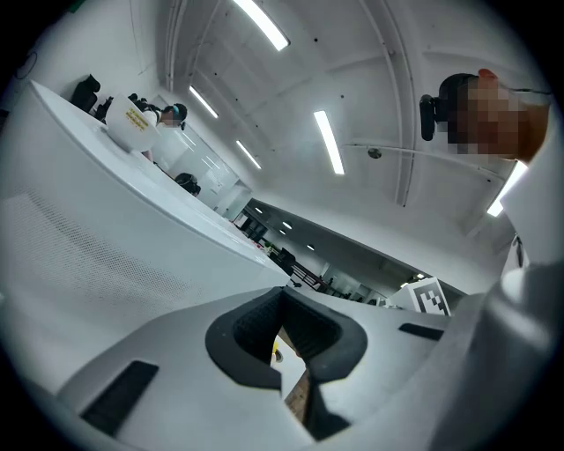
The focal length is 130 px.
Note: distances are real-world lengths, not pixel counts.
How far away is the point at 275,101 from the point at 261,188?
3383 mm

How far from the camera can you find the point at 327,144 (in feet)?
6.324

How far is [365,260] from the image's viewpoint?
209.75 inches

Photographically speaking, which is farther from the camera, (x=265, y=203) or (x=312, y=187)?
(x=265, y=203)

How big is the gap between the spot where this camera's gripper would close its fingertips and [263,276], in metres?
0.114

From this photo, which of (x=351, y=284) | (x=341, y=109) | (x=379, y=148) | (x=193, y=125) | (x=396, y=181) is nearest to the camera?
(x=379, y=148)

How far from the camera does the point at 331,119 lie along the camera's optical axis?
226.8 centimetres

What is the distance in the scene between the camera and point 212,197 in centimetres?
480.0

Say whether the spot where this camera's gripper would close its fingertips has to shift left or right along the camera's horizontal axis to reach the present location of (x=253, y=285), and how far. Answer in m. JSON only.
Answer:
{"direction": "left", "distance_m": 0.054}

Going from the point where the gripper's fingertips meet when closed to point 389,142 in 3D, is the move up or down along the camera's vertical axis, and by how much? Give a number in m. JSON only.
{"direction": "up", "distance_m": 1.546}

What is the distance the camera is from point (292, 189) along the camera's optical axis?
4.593 meters

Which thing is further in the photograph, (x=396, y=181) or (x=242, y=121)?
(x=242, y=121)

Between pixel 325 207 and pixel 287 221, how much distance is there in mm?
2463

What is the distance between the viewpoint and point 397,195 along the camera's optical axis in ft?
7.739

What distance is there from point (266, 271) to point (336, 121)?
126.44 inches

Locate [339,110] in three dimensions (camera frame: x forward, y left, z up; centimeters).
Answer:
(198.7, -113.0, 218.2)

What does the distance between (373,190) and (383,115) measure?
194.3 cm

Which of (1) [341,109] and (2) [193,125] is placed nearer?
(1) [341,109]

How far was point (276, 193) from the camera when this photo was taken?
16.203 feet

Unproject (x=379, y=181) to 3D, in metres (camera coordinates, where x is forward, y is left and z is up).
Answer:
(2.703, -2.363, 1.000)

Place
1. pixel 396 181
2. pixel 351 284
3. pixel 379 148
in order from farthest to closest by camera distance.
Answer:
pixel 351 284 > pixel 396 181 > pixel 379 148

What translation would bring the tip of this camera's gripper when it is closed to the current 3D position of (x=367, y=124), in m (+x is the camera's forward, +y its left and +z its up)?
(1.758, -1.578, 1.881)

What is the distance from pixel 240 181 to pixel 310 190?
3.012 metres

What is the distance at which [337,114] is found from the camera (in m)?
2.091

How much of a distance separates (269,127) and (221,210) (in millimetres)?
3555

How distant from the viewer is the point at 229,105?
3412 mm

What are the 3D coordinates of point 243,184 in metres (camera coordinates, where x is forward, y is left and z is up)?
(5.474, 1.605, 1.670)
